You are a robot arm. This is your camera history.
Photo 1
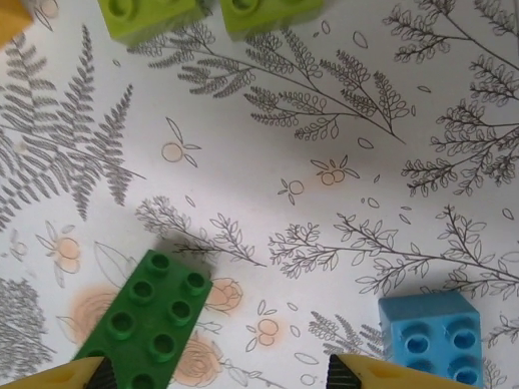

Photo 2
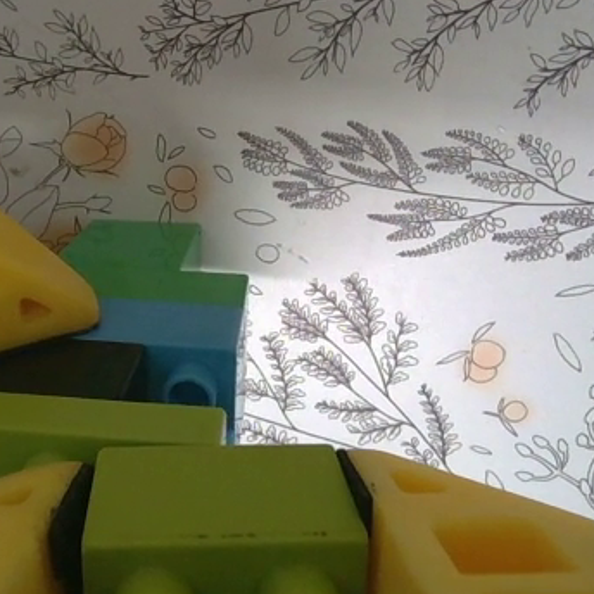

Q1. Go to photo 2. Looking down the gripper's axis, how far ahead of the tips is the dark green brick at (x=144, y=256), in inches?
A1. Looks like 3.1 in.

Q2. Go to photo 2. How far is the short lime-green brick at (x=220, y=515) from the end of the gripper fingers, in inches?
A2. 0.6 in from the fingertips.

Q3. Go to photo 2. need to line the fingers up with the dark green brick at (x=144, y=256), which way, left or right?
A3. Left.

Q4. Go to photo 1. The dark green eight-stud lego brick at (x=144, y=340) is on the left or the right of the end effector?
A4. Left, that's it.

